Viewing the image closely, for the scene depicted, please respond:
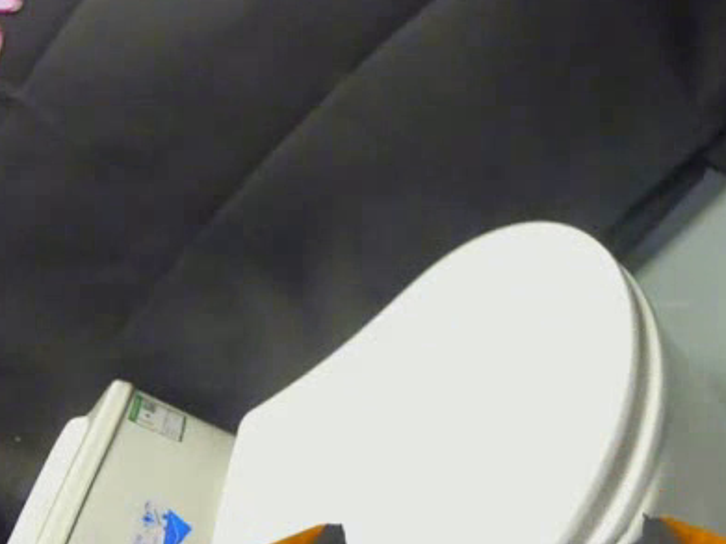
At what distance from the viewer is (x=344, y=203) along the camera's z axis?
927mm

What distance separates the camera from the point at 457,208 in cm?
94.0

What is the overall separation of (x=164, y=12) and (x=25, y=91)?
27.4cm

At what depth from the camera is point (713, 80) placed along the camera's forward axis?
812 millimetres

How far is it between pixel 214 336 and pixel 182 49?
0.57 metres

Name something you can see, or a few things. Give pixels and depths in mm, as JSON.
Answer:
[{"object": "tank", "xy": [110, 511], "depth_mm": 511}]

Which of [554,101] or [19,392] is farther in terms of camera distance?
[19,392]

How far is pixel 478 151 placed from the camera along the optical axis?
2.907ft

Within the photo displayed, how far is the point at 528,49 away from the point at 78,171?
72.6 centimetres

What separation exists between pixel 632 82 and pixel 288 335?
759mm

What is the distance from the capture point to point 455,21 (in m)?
0.77

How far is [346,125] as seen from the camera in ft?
2.81

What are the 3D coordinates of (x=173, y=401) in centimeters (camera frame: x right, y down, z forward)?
(-39.7, 29.5, 115.5)

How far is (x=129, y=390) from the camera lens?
0.66 m

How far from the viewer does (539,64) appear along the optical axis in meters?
0.81

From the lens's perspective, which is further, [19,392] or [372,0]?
[19,392]

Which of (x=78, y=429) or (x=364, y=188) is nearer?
(x=78, y=429)

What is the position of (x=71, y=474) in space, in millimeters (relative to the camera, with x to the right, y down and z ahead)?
(-308, 225, 520)
